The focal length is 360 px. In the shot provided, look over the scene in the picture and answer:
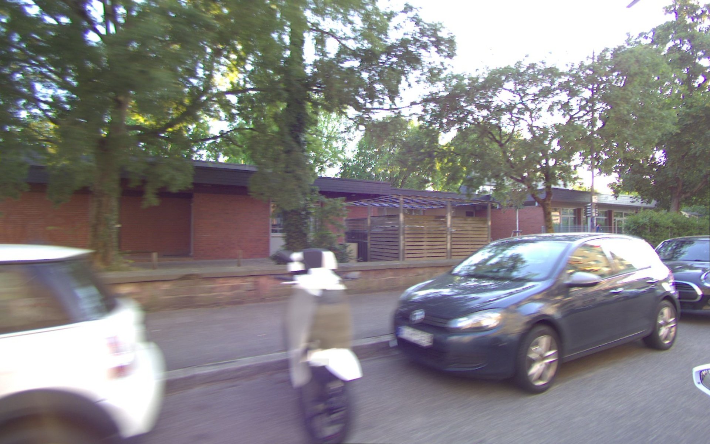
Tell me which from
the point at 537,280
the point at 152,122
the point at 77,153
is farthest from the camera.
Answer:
the point at 152,122

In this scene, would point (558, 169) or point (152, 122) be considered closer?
point (152, 122)

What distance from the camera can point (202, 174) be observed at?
15.2m

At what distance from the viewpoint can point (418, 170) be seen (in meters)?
15.4

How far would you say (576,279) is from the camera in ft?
12.2

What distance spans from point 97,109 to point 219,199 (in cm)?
1085

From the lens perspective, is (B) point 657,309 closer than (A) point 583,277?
No

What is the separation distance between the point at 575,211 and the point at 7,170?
29636 millimetres

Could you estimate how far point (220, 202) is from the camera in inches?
647

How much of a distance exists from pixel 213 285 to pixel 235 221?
433 inches

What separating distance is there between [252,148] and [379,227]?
5728 millimetres

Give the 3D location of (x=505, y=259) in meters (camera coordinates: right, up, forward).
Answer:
(1.89, -0.43, 4.66)

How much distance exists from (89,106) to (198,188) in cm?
1064

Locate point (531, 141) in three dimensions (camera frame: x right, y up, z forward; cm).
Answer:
(463, 213, 971)

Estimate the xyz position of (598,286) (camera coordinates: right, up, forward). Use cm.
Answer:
(259, -64, 392)

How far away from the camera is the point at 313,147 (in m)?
13.7

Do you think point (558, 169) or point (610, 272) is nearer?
point (610, 272)

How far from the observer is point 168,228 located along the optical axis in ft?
59.2

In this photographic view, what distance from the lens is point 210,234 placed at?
53.3 feet

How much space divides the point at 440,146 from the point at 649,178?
42.3 feet

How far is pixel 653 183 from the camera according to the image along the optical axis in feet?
64.4

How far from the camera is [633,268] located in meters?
4.58

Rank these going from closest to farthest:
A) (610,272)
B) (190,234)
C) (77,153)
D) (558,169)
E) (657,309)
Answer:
1. (610,272)
2. (657,309)
3. (77,153)
4. (558,169)
5. (190,234)
